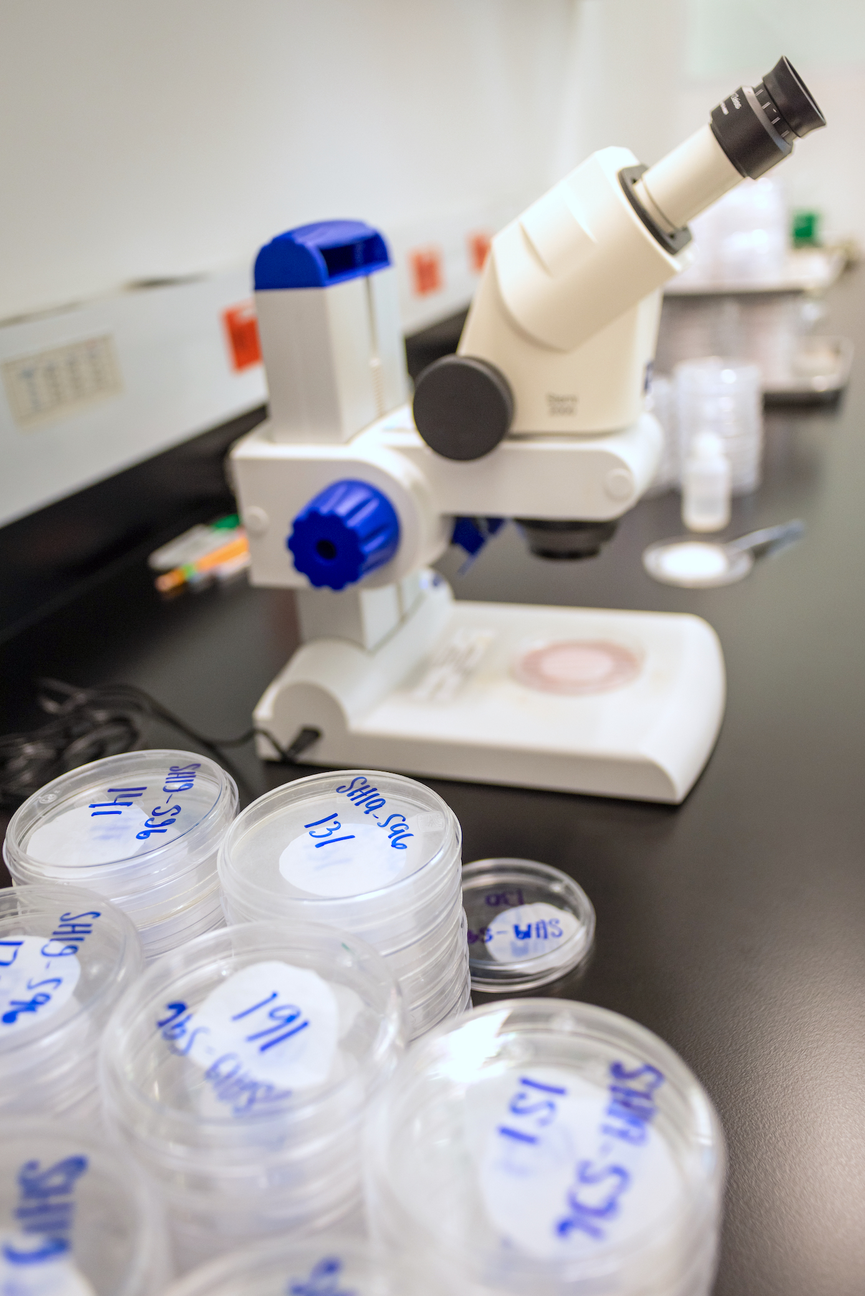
The blue top cover of microscope has a depth from the camera of twenty-nine inches.
The distance separating the black eyepiece tube @ (765, 119) and the blue top cover of microscope @ (321, 255) is roughly nine inches.
Between the black eyepiece tube @ (765, 119) and the microscope stage plate, the one lying at greater depth is the microscope stage plate.
Straight-line distance, the microscope stage plate @ (513, 699) to the spot at (9, 543): sixteen inches.
From where the picture was taken, the spot at (78, 329) is about forty inches away.
In this image, the depth of the spot at (325, 352) is roughly twenty-nine inches.
Taking depth into account, the spot at (78, 329) and the spot at (494, 455) are seventeen inches apart.
